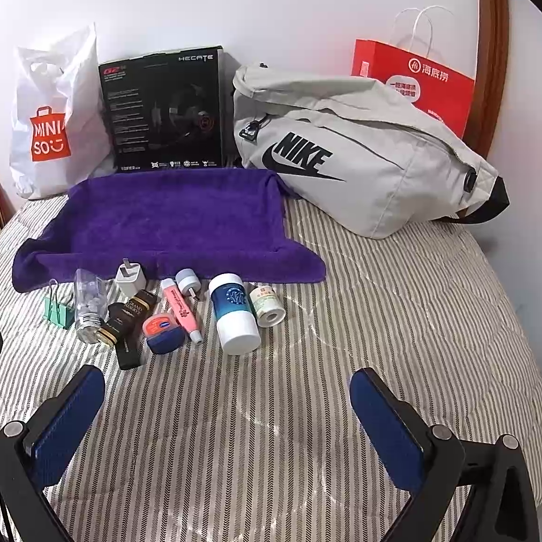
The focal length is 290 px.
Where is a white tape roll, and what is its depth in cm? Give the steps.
Position in the image: (267, 306)
Edge pixels: (261, 286), (274, 325)
Size in pixels = √((274 - 261)² + (325 - 286)²) = 41 px
True size ≈ 4.1 cm
Distance = focal length × true size / size in pixels = 290 × 4.1 / 41 = 29.0 cm
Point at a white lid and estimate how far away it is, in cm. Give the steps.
Position in the image: (226, 278)
Edge pixels: (208, 285), (239, 277)
Size in pixels = √((239 - 208)² + (285 - 277)²) = 32 px
True size ≈ 3.2 cm
Distance = focal length × true size / size in pixels = 290 × 3.2 / 32 = 29.0 cm
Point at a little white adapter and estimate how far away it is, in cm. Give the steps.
Position in the image: (129, 278)
Edge pixels: (116, 284), (142, 269)
Size in pixels = √((142 - 116)² + (284 - 269)²) = 30 px
True size ≈ 3.2 cm
Distance = focal length × true size / size in pixels = 290 × 3.2 / 30 = 30.9 cm
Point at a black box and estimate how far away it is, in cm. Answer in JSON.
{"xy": [163, 100], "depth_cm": 40.8}
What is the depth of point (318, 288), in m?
0.31
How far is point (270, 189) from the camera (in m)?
0.40
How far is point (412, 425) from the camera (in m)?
0.07
